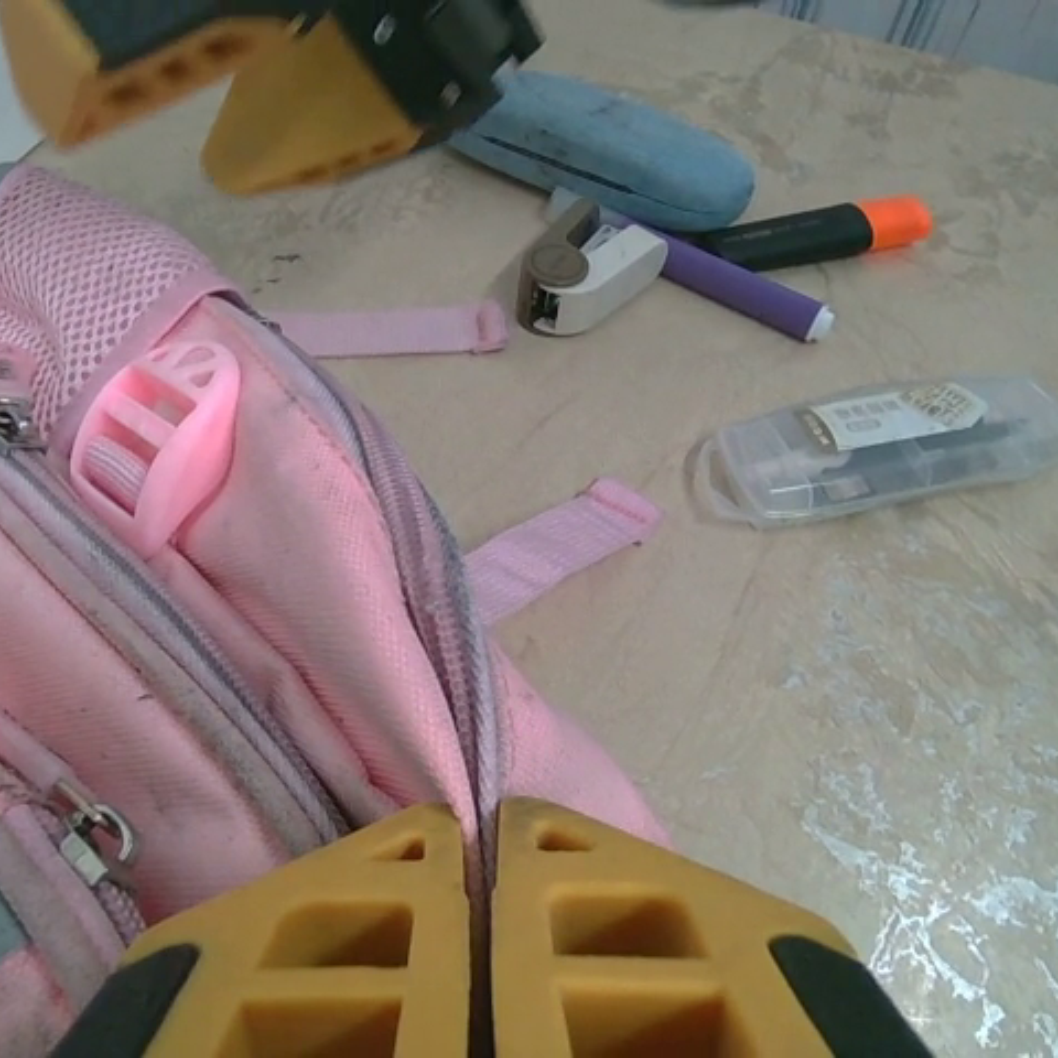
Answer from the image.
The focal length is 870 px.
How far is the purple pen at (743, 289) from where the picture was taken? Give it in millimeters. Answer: Roughly 359 mm.
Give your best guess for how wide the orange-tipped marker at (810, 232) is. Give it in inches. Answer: That'd be about 0.9 in.
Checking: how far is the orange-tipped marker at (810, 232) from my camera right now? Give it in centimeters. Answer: Maybe 37.9 cm.
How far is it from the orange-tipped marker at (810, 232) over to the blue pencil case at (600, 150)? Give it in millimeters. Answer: The distance is about 99 mm.
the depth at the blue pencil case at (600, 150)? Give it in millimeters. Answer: 381 mm.
